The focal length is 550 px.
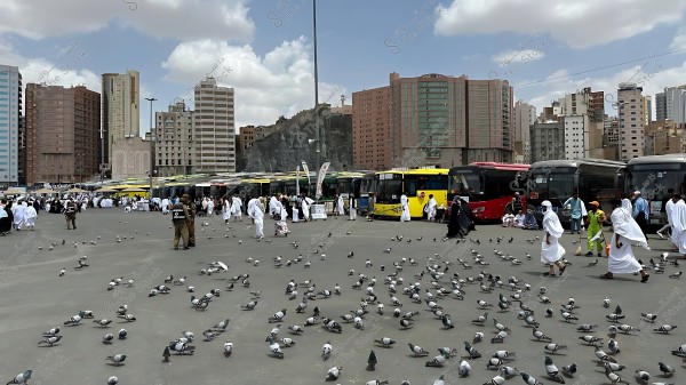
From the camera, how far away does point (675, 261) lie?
12.0m

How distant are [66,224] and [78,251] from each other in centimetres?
1459

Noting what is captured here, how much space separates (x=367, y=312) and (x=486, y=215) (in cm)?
1892

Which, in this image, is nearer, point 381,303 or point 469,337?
point 469,337

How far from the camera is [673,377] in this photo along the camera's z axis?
486 centimetres

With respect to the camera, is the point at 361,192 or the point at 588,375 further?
the point at 361,192

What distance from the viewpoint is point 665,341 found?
603cm

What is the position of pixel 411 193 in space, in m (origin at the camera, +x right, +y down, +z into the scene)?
(3.50, 0.06, 28.28)

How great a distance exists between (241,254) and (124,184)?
67630 mm

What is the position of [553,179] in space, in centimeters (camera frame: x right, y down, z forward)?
(855, -51, 2227)

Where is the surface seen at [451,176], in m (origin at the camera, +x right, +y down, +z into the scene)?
(5.14, -0.76, 26.14)

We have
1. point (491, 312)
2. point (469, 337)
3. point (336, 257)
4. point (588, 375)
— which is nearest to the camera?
point (588, 375)

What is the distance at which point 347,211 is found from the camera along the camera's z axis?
3519 cm

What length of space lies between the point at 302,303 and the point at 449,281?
3.45m

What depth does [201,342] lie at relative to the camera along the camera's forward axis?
619 cm

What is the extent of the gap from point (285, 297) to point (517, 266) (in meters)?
5.65

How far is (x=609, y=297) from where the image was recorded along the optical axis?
27.6 ft

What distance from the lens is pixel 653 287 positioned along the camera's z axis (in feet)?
30.2

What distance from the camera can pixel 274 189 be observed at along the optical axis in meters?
44.0

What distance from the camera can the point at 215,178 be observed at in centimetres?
6088

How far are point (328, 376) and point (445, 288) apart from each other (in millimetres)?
4654

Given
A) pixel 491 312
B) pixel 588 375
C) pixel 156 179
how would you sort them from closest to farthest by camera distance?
pixel 588 375
pixel 491 312
pixel 156 179
